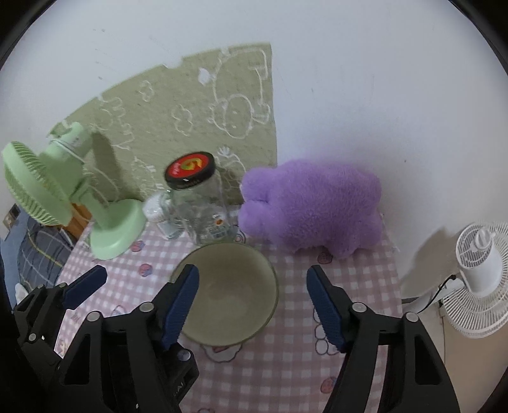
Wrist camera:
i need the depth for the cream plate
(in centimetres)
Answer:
23.5
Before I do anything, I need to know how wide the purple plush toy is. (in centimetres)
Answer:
12.3
